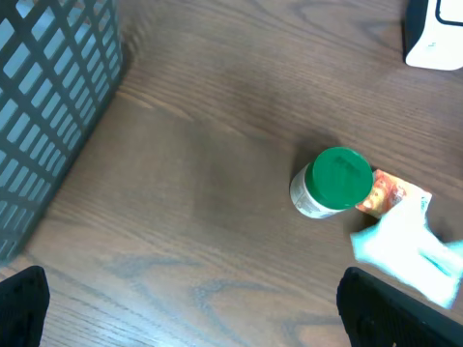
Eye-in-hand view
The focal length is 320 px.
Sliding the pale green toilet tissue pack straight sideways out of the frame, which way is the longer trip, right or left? left
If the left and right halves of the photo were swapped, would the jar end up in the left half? yes
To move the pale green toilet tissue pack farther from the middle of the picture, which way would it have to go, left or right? right
